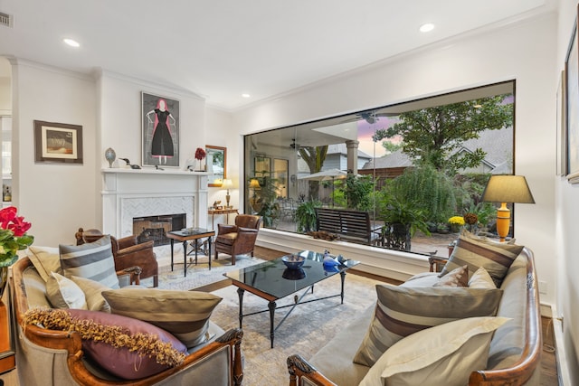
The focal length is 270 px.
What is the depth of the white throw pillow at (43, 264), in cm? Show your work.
Endpoints: (45, 246), (45, 282)
Actual size ≈ 23.0 cm
Apparent size = 282 - 246 = 36 px
Distance = focal length * actual size / apparent size = 270 * 23.0 / 36 = 172.5 cm
